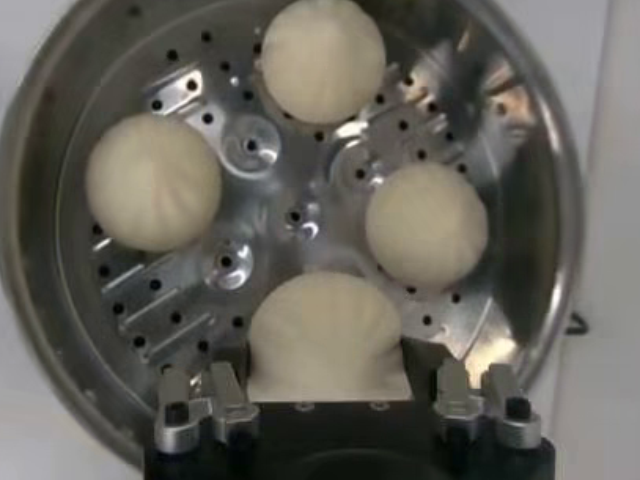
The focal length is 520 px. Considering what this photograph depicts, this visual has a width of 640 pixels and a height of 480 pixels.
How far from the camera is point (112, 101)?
304 millimetres

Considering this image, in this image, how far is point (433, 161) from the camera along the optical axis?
33.0cm

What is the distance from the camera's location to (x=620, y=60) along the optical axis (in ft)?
1.757

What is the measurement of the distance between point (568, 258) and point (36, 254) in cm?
27.4

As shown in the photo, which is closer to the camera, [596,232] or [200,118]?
[200,118]

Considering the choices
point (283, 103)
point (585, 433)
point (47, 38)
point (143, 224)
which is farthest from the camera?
point (585, 433)

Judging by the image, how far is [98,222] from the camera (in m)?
0.280

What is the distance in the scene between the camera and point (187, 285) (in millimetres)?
306

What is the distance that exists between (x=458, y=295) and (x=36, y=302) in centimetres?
23.7

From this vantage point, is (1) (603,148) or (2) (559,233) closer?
(2) (559,233)

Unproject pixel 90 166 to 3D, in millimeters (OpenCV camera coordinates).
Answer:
(-124, -40, 275)

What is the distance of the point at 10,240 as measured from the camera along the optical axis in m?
0.226

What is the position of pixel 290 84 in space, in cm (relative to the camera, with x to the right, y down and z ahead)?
(-1.7, -8.8, 29.3)

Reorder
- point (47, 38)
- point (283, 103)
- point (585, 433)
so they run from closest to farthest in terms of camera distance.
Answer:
point (47, 38)
point (283, 103)
point (585, 433)

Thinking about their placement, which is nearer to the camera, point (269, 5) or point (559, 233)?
point (559, 233)

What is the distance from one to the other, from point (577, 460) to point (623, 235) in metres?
0.222

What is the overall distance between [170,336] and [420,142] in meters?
0.194

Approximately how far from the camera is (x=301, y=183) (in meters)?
0.321

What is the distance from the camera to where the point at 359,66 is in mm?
292

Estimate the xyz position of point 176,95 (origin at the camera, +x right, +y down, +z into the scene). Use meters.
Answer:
(-0.088, -0.089, 0.314)

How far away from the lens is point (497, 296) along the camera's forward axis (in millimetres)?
324

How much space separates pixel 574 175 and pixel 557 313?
0.075 metres

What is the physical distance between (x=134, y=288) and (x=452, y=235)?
184 mm
